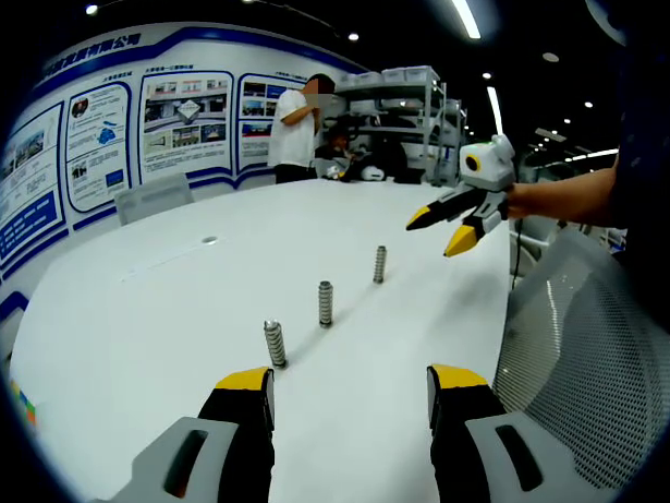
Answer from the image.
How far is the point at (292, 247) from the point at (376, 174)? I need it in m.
Approx. 1.057 m.
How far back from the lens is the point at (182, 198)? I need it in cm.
Approx. 94.5 cm.
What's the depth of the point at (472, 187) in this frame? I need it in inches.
Approx. 11.8 in.
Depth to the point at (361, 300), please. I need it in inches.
Approx. 12.2 in.
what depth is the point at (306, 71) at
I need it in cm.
Approx. 211.8 cm.
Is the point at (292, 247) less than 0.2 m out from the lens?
No.
